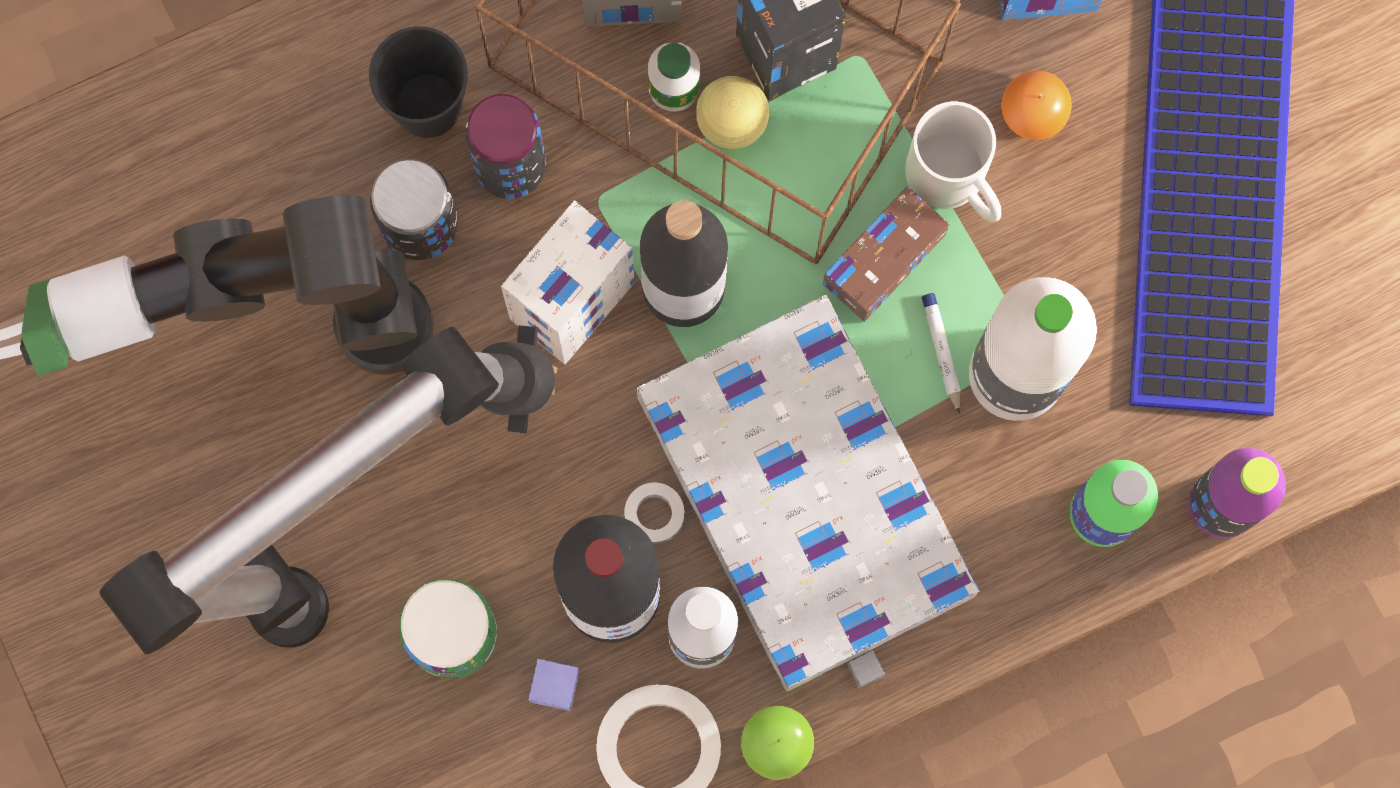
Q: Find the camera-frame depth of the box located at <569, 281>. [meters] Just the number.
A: 2.91
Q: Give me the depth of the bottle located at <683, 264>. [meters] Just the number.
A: 2.85
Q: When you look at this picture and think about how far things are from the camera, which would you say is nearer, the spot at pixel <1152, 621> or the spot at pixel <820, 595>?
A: spot at pixel <820, 595>
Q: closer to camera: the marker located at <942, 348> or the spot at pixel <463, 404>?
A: spot at pixel <463, 404>
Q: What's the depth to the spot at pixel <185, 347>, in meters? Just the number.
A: 3.06
